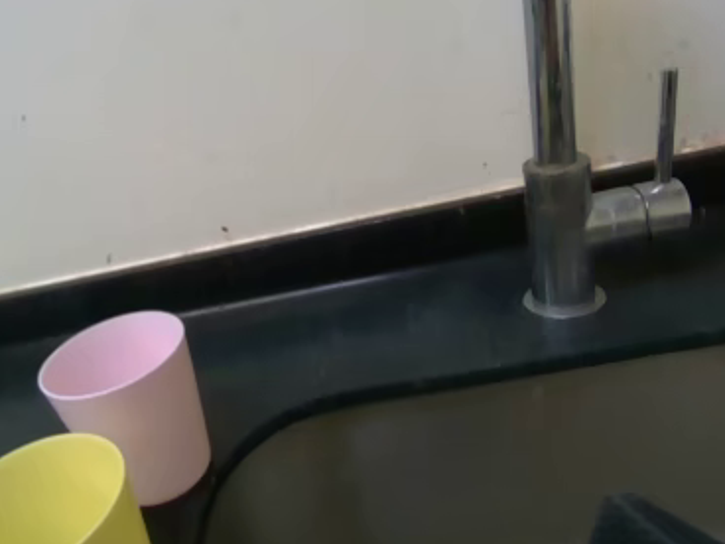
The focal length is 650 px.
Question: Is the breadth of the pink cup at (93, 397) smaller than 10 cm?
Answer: yes

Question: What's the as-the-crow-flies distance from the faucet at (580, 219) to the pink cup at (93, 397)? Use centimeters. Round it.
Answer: Just about 28 cm.

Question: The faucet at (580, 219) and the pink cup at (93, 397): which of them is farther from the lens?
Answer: It's the faucet.

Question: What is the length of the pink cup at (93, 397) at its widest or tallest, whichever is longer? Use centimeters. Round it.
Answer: It measures roughly 10 cm.

